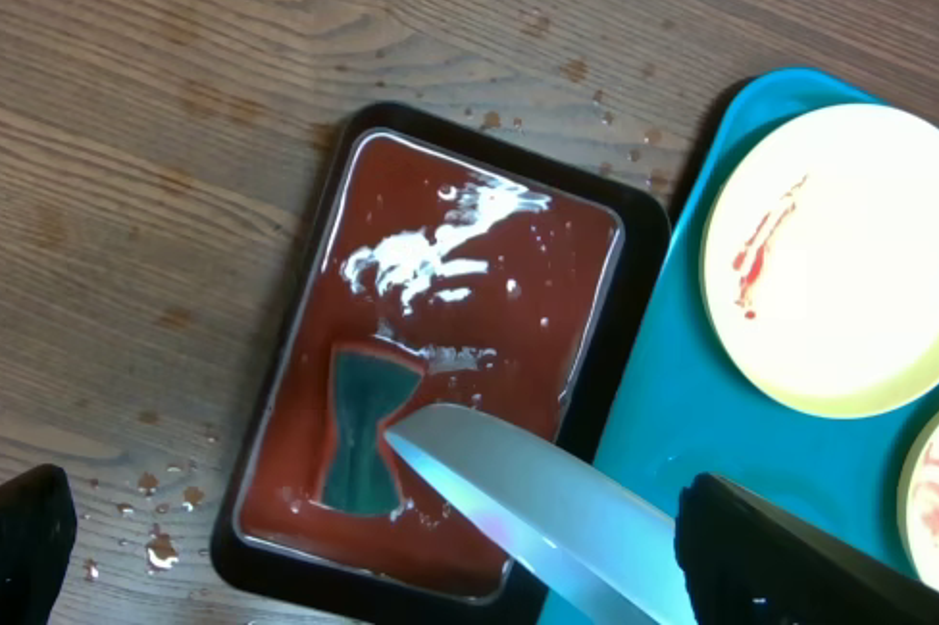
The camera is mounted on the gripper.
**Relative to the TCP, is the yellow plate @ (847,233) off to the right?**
Yes.

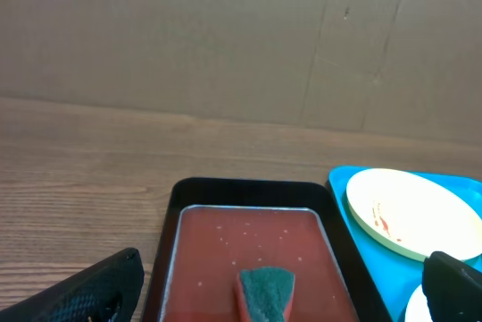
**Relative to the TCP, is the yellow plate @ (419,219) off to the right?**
Yes.

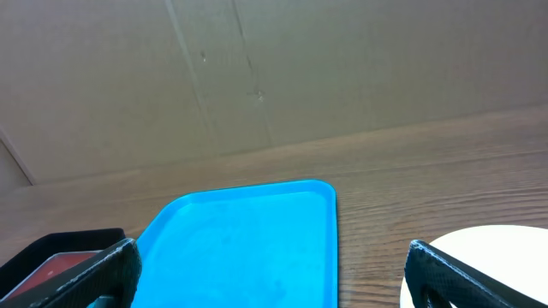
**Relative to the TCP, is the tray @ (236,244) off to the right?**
No.

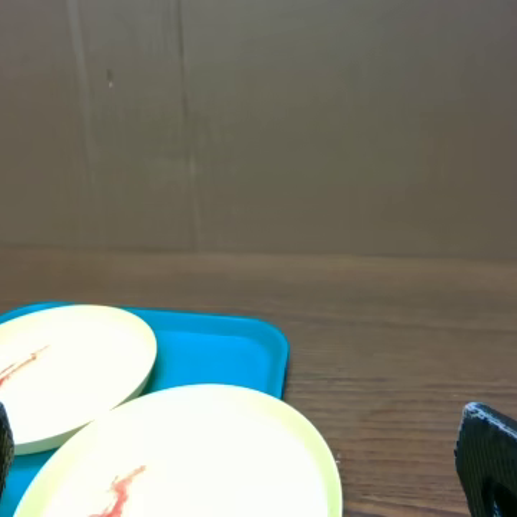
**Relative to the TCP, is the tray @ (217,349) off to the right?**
No.

